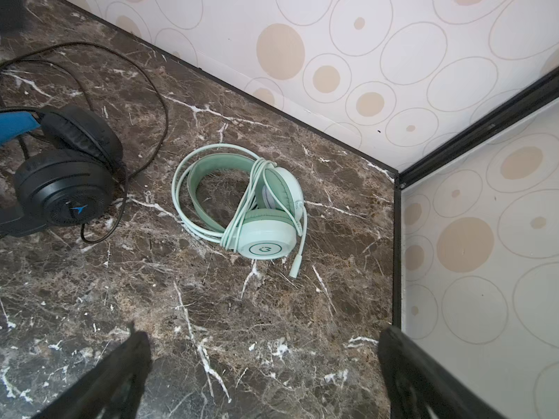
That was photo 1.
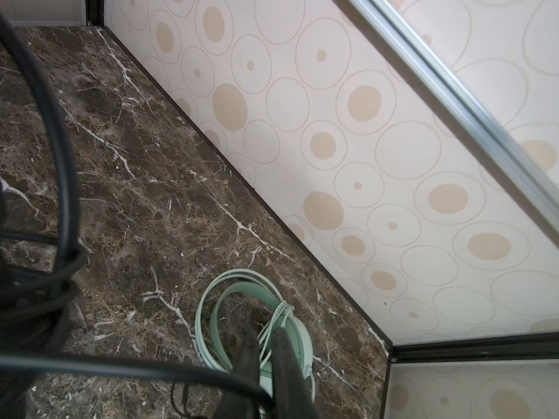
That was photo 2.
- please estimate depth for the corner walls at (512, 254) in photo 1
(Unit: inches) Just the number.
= 15.4
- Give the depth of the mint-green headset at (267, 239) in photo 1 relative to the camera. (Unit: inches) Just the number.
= 13.1
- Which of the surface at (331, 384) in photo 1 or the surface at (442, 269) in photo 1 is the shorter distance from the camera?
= surface at (331, 384) in photo 1
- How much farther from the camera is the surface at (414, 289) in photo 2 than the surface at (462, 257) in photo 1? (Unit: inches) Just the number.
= 4.5
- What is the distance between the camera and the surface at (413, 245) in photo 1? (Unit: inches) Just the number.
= 22.7
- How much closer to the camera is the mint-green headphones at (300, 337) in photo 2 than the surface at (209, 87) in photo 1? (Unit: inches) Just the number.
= 4.6
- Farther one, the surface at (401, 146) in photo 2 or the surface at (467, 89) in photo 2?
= surface at (401, 146) in photo 2
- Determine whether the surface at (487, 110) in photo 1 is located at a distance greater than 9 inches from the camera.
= yep
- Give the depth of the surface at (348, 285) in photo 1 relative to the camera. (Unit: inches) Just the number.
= 17.9
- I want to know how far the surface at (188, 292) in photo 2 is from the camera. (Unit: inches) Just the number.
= 16.5
